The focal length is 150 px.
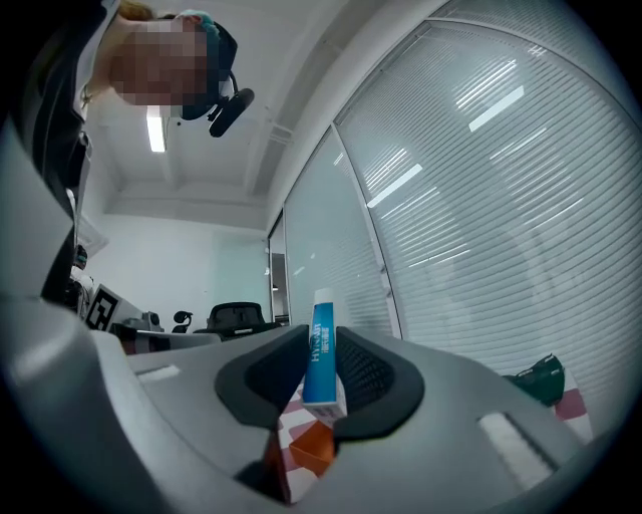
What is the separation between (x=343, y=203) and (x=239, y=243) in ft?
6.544

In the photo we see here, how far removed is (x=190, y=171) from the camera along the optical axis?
1.980 metres

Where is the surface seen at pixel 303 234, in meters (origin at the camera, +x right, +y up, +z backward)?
(-0.147, 0.151, -1.217)

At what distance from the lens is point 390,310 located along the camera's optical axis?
517mm

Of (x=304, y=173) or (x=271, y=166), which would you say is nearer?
(x=304, y=173)

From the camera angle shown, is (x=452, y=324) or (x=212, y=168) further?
(x=212, y=168)

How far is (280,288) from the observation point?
221.3 cm

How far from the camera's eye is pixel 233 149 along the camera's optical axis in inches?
74.11

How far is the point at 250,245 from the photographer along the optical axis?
2279mm

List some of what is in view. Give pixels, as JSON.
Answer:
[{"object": "carton", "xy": [321, 349]}]

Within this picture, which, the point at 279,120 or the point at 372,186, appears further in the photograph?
the point at 279,120

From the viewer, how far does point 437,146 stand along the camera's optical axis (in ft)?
1.261

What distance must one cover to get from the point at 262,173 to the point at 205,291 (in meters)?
2.104

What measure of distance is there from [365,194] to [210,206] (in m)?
2.678

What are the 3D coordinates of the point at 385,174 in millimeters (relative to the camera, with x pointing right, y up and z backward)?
(278, 343, -586)

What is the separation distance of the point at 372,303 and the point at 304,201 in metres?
0.994

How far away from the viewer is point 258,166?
2097 millimetres

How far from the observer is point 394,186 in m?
0.547
